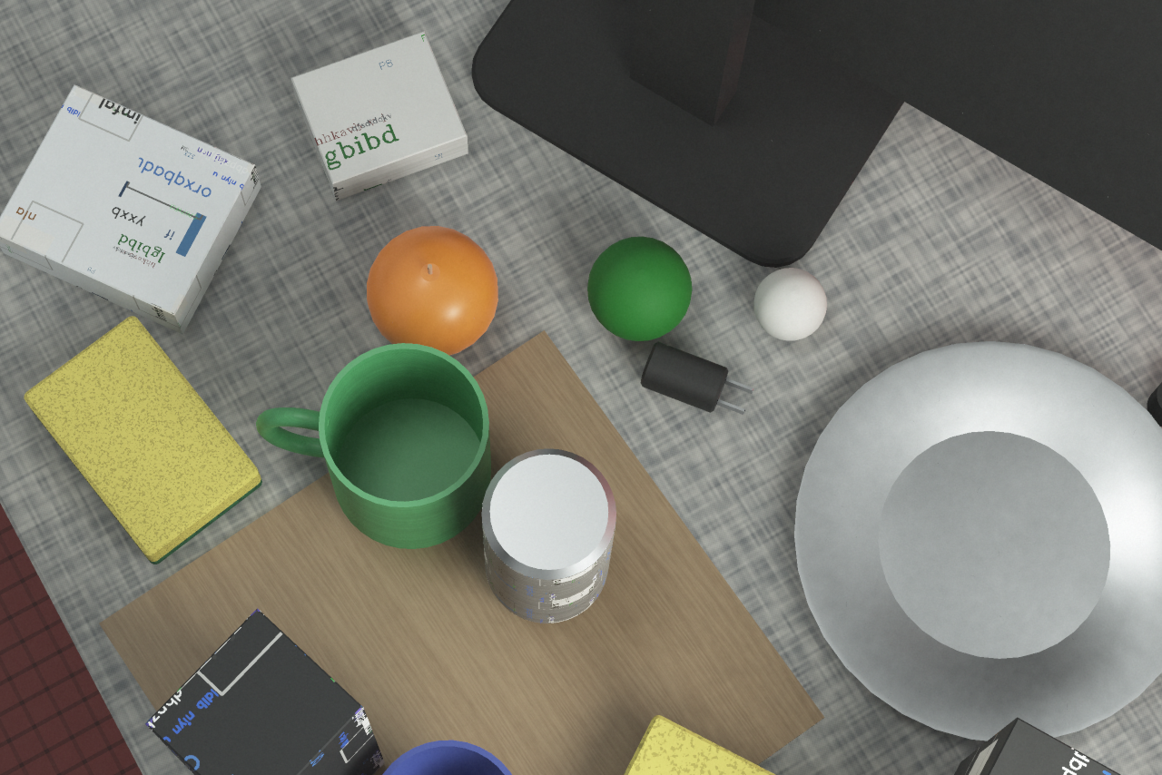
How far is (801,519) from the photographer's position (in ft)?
4.385

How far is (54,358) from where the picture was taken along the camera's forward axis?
53.97 inches

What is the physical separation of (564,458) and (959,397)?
0.830 ft

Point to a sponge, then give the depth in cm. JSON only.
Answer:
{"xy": [143, 439], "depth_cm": 133.3}

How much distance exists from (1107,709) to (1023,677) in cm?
4.6

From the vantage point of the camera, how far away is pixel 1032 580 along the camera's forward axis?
134.5 centimetres

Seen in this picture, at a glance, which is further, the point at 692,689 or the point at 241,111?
the point at 241,111

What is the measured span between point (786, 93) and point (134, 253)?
14.71 inches

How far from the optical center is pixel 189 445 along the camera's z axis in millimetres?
1333

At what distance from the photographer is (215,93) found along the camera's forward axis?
4.646 feet

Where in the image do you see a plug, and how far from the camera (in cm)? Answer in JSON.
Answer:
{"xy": [688, 378], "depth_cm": 134.8}

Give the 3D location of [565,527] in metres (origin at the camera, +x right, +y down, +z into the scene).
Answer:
(-0.008, 0.068, 1.224)

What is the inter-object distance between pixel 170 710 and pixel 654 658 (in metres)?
0.302

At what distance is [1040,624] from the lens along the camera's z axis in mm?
1338

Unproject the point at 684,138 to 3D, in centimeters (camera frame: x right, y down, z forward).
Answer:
(5.8, -14.0, 140.4)

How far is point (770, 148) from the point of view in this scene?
140.4 cm

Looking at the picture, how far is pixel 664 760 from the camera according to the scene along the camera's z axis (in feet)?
4.196
